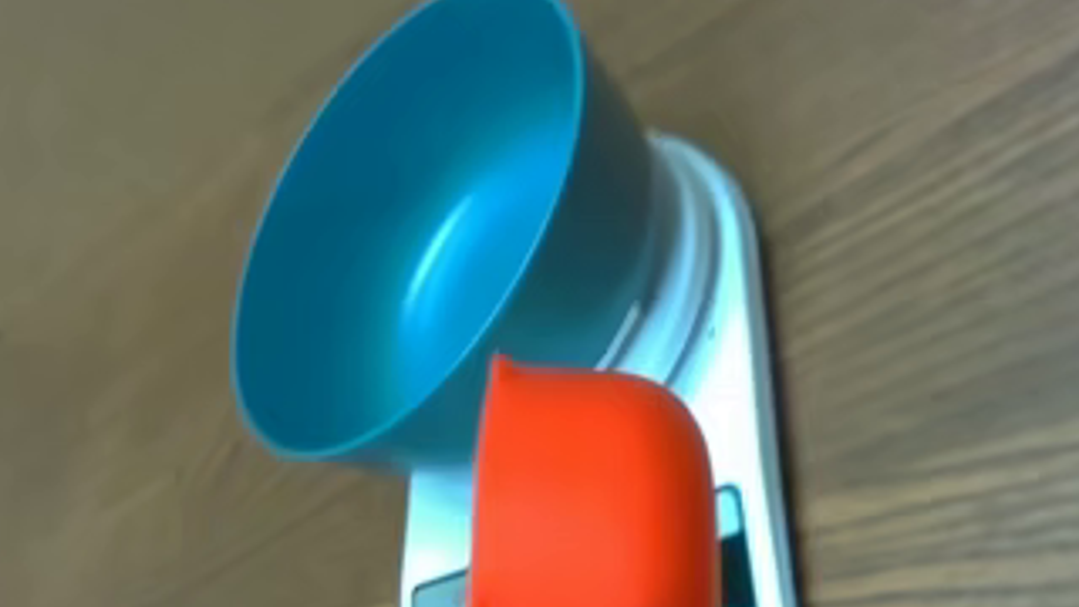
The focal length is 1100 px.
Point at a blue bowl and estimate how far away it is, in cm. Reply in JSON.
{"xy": [450, 244], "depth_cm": 42.3}
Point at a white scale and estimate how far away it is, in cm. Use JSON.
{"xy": [689, 342], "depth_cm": 34.5}
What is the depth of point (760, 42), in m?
0.41
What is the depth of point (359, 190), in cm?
41.8
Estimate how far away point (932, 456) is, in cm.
30.1
